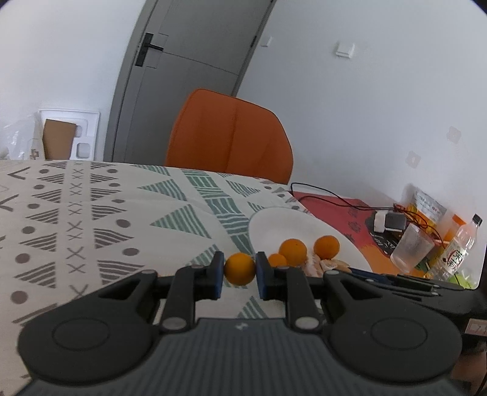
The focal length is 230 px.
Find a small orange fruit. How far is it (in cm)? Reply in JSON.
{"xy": [293, 249], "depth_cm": 27.9}
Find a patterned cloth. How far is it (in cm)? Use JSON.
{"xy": [80, 226], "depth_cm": 21.1}
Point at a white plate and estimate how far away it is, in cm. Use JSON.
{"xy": [271, 226], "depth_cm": 32.7}
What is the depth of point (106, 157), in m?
1.37
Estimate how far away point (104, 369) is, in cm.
3.6
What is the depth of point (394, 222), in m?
0.54
